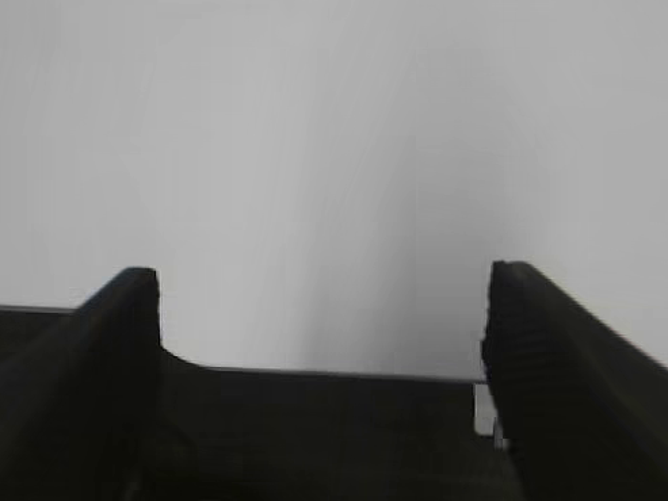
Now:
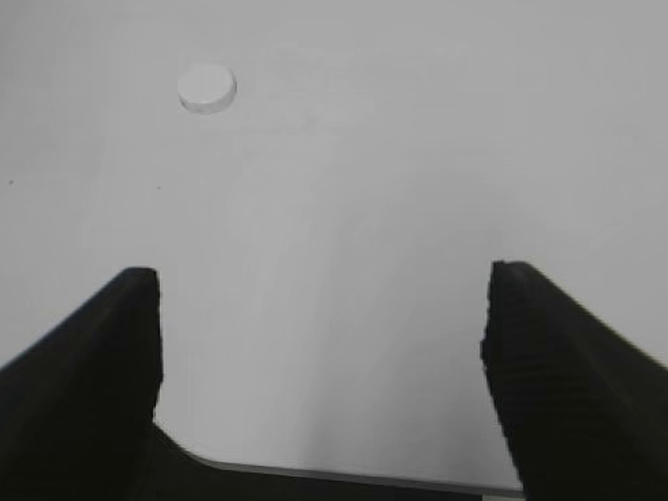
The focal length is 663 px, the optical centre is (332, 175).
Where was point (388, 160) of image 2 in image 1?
[375, 35]
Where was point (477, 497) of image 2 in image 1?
[468, 385]
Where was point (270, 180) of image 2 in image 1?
[245, 63]
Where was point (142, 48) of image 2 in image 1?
out of view
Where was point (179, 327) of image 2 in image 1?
[158, 230]
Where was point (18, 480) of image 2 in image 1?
on the gripper
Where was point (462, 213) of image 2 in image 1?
[457, 94]
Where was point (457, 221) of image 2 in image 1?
[451, 103]
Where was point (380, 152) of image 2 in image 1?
[366, 25]
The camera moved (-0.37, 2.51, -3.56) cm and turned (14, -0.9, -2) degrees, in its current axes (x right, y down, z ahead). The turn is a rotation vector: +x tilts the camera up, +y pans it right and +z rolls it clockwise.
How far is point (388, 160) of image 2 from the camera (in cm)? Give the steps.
Same point in image 1: (375, 35)
Lens distortion: small
With the camera's turn undone = (375, 35) rotated by (-14, 0.9, 2) degrees = (386, 201)
Shift in y = 201 - 160 = 41 px
Pixels from centre = 201 - 175 = 26 px
Depth = (focal length × move down - pixels from centre × move ahead) / shift = (663 × 2.51 - 26 × (-3.56)) / 41 = (1664.13 - (-92.56)) / 41 = 1756.69 / 41 = 42.8 cm
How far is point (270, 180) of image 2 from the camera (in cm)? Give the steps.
Same point in image 1: (245, 63)
Lens distortion: small
With the camera's turn undone = (245, 63) rotated by (-14, 0.9, 2) degrees = (258, 223)
Shift in y = 223 - 180 = 43 px
Pixels from centre = 223 - 175 = 48 px
Depth = (focal length × move down - pixels from centre × move ahead) / shift = (663 × 2.51 - 48 × (-3.56)) / 43 = (1664.13 - (-170.88)) / 43 = 1835.01 / 43 = 42.7 cm
